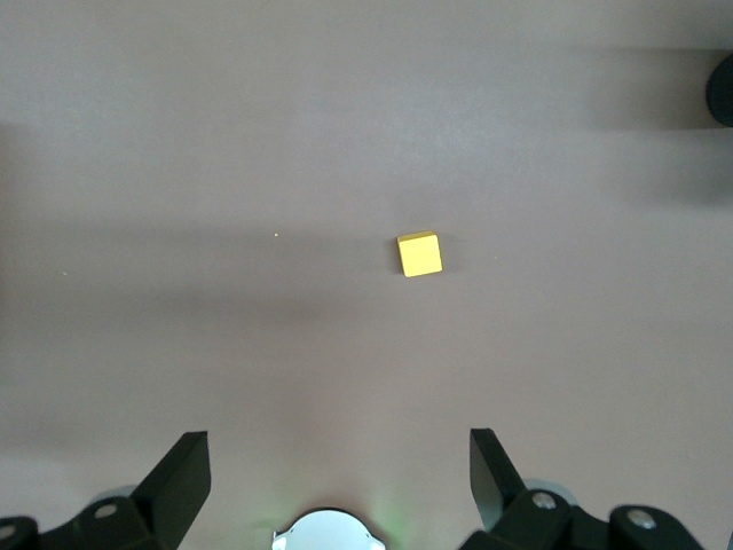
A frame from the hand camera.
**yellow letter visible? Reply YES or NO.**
NO

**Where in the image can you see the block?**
(419, 256)

